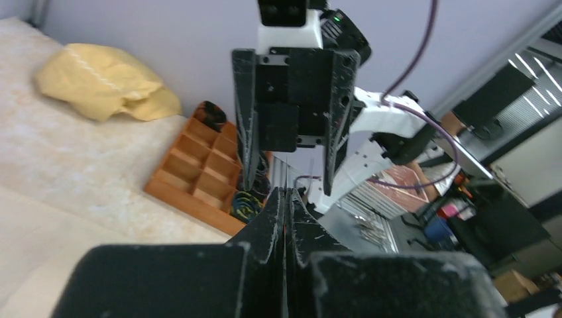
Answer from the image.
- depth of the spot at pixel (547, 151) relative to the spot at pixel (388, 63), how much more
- 2.921 m
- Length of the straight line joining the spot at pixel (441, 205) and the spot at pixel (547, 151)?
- 1.542 m
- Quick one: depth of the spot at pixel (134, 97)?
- 0.640 m
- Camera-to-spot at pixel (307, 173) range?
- 1.028 m
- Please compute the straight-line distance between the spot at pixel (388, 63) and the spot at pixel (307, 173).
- 0.449 m
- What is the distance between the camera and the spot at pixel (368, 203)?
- 1.164 m
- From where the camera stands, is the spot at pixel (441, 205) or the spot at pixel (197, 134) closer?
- the spot at pixel (197, 134)
